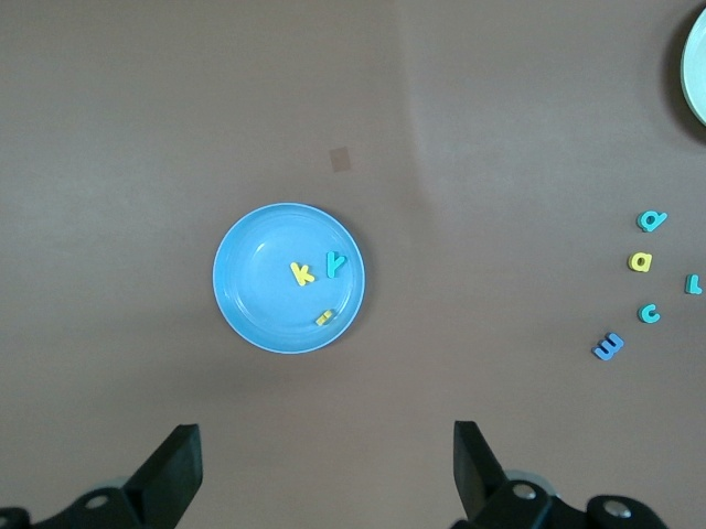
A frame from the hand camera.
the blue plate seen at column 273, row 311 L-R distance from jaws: 10.3 cm left.
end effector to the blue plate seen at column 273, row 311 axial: 41.1 cm.
